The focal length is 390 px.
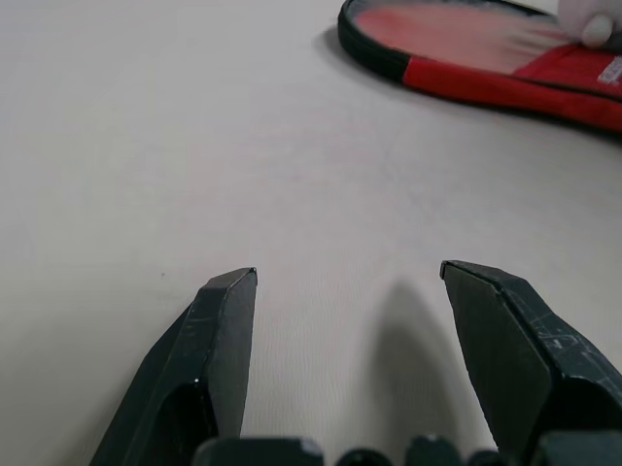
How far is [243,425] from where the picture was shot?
90mm

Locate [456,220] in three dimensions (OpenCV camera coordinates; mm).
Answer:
(55, -5, 146)

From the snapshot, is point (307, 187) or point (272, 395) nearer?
point (272, 395)

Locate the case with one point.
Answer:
(486,44)

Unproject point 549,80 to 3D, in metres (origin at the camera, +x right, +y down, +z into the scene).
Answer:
(0.131, -0.086, 0.208)

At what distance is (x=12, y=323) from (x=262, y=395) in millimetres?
69

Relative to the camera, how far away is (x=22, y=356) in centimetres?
9.4

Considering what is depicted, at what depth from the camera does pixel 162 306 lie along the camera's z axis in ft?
0.355

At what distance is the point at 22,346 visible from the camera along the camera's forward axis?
0.096 metres

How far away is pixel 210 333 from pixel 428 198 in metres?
0.113

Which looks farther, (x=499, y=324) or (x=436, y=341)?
(x=436, y=341)

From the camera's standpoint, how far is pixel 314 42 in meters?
0.252

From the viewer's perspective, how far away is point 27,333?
0.098 metres

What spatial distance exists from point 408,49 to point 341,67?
4.2 cm

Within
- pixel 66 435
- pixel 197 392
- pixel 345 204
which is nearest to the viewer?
pixel 197 392

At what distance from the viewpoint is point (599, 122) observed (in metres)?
0.192

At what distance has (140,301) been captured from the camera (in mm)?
108

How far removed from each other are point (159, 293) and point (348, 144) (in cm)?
10.5
